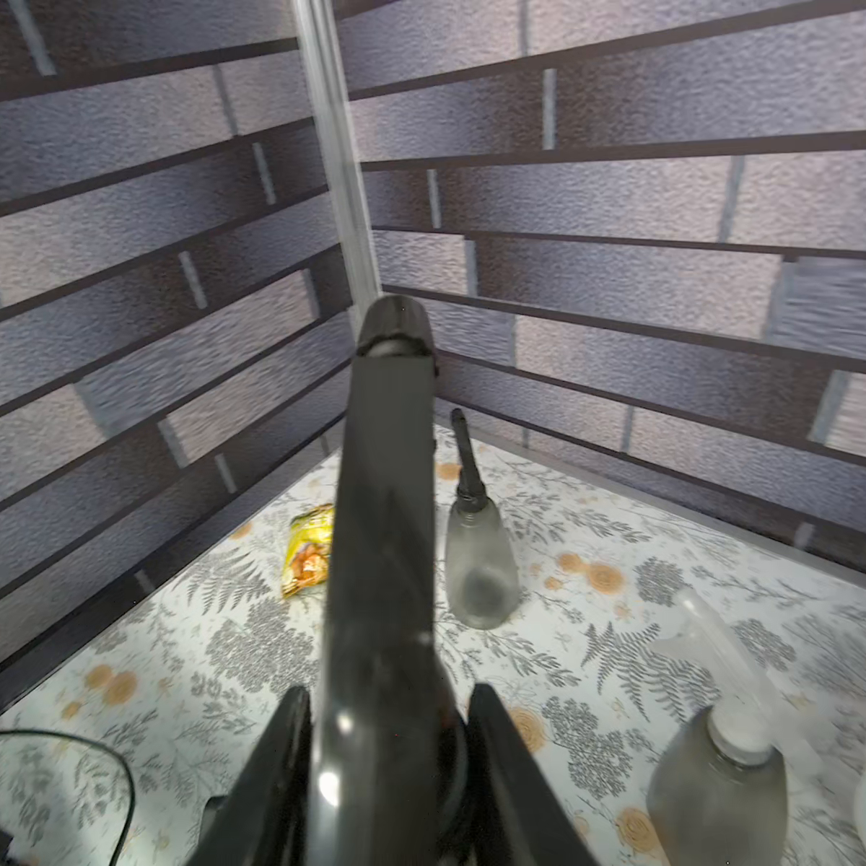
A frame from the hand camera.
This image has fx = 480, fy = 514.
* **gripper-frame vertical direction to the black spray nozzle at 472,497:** down
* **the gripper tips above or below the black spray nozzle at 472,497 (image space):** below
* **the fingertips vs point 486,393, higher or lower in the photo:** lower
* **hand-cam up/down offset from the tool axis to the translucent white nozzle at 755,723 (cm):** down: 16.5
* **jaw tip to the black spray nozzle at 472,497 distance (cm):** 38.3
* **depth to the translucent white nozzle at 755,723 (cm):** 26.9
